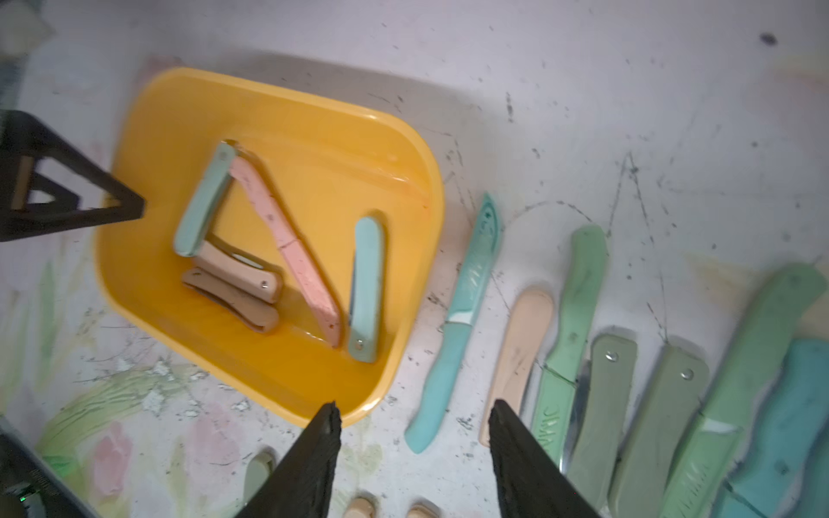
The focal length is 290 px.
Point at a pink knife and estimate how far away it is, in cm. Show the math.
Pixel: (292, 249)
Endpoints: (236, 156), (340, 336)
Apparent size = √((340 - 236)² + (336 - 156)²) = 208 px
Physical size ≈ 16.5 cm
Distance = focal length · physical size / apparent size = 290 · 16.5 / 208 = 23.0 cm
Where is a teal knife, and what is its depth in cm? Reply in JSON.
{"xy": [482, 252], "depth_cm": 19.4}
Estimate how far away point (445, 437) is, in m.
0.199
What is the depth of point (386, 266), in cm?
21.6
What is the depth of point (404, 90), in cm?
22.1
